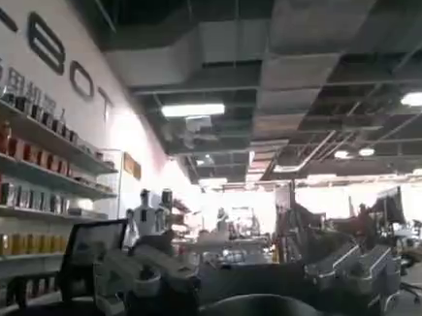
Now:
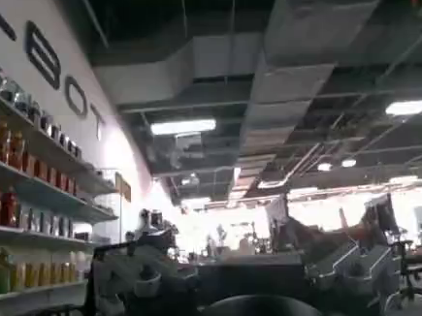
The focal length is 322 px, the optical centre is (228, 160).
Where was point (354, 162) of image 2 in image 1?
[372, 151]
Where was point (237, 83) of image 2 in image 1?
[247, 68]
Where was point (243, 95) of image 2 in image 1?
[253, 81]
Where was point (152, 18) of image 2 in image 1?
[161, 2]
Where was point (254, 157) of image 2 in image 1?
[267, 142]
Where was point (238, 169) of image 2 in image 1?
[252, 152]
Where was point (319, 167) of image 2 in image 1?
[336, 154]
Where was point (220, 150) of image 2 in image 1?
[232, 134]
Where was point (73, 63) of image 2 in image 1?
[80, 48]
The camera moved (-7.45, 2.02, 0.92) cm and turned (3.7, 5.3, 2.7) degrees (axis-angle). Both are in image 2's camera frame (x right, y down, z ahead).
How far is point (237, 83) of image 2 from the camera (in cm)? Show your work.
In image 1: (247, 68)
Lens distortion: small
Corrected for the turn = (247, 68) rotated by (-3.7, -5.3, -2.7) degrees = (213, 90)
Shift in x = 213 - 237 = -24 px
Pixels from centre = 213 - 228 = -15 px
Depth = (focal length * move right - pixels from centre * move ahead) / shift = (322 * (-7.45) - (-15) * 0.92) / (-24) = (-2398.9 - (-13.8)) / (-24) = -2385.1 / (-24) = 99.4 cm
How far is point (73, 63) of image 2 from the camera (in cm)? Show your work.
In image 1: (80, 48)
Lens distortion: small
Corrected for the turn = (80, 48) rotated by (-3.7, -5.3, -2.7) degrees = (41, 74)
Shift in x = 41 - 73 = -32 px
Pixels from centre = 41 - 228 = -187 px
Depth = (focal length * move right - pixels from centre * move ahead) / shift = (322 * (-7.45) - (-187) * 0.92) / (-32) = (-2398.9 - (-172.04)) / (-32) = -2226.86 / (-32) = 69.6 cm
